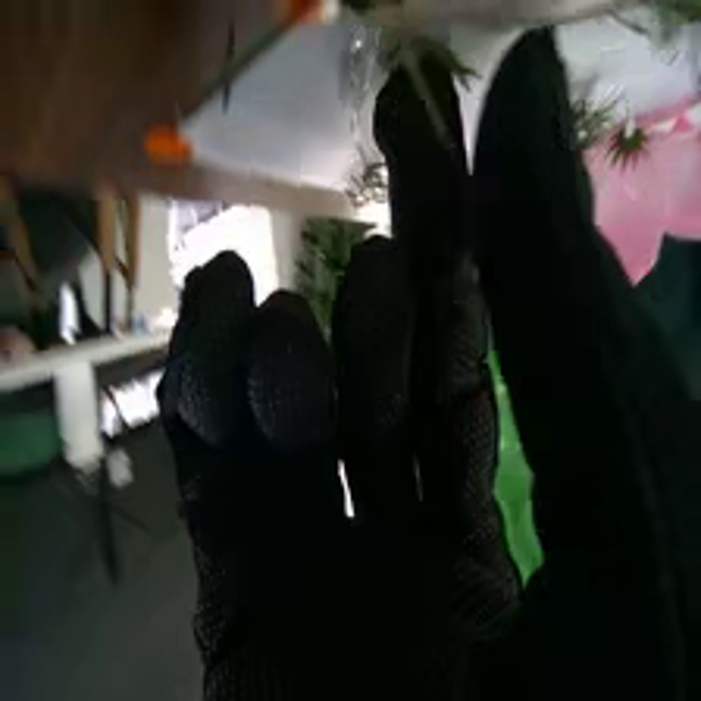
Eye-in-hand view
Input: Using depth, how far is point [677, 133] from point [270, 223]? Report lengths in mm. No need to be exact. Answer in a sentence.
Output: The straight-line distance between point [677, 133] and point [270, 223] is 2607 millimetres.
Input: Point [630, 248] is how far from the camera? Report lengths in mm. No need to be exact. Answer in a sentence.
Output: The depth of point [630, 248] is 182 millimetres.
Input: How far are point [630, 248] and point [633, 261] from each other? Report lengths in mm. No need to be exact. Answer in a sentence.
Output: The distance separating point [630, 248] and point [633, 261] is roughly 4 millimetres.
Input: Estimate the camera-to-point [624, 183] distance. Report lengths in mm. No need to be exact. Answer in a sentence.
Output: The z-distance from the camera to point [624, 183] is 183 millimetres.
